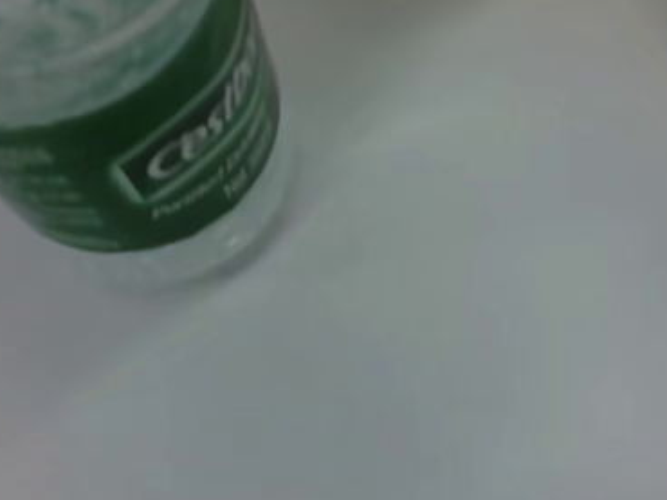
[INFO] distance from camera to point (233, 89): 185 mm
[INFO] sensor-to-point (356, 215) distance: 238 mm
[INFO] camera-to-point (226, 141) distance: 192 mm
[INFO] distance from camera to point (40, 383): 231 mm
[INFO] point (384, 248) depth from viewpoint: 234 mm
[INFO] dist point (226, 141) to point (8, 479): 87 mm
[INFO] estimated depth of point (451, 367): 222 mm
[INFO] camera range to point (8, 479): 225 mm
